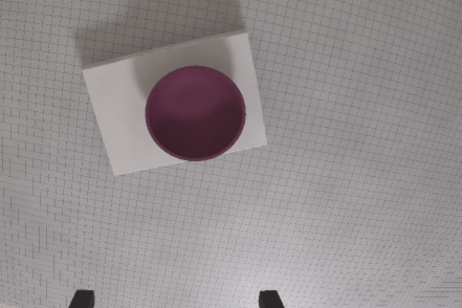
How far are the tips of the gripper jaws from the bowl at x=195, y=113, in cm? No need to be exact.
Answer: 24cm
